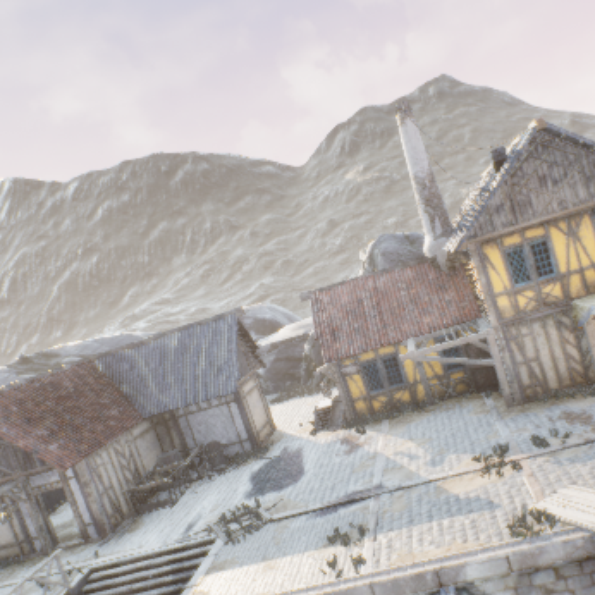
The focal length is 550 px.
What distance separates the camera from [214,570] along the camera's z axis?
14271 mm

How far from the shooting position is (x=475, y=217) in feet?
57.1

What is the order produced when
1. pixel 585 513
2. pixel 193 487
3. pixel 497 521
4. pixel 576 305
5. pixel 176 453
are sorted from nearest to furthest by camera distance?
pixel 585 513
pixel 497 521
pixel 576 305
pixel 193 487
pixel 176 453

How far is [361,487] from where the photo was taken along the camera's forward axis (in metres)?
16.2

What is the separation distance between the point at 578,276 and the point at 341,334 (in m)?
9.45

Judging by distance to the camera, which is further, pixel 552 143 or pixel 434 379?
pixel 434 379

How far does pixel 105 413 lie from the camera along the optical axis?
22421 millimetres

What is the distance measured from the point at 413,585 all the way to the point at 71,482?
1319cm

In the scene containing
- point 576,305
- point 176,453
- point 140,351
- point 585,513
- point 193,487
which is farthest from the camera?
point 140,351

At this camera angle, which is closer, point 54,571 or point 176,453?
point 54,571

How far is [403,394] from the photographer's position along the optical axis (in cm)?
2235

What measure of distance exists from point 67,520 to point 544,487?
19.1 metres

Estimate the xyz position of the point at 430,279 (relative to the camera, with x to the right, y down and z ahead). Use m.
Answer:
(5.74, -0.71, 23.05)

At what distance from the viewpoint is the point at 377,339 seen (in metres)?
22.1

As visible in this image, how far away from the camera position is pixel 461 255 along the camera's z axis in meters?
20.3

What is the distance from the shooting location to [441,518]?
42.0 ft

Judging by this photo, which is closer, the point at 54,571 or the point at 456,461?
the point at 456,461

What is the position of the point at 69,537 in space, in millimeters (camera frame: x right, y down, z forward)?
(-8397, 9004, 20755)

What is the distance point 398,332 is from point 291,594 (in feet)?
40.2

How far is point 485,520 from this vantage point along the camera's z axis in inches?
474

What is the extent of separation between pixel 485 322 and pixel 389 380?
483 centimetres

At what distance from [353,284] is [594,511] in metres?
14.9

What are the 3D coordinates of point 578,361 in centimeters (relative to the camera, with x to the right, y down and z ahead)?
(965, 224, 1800)
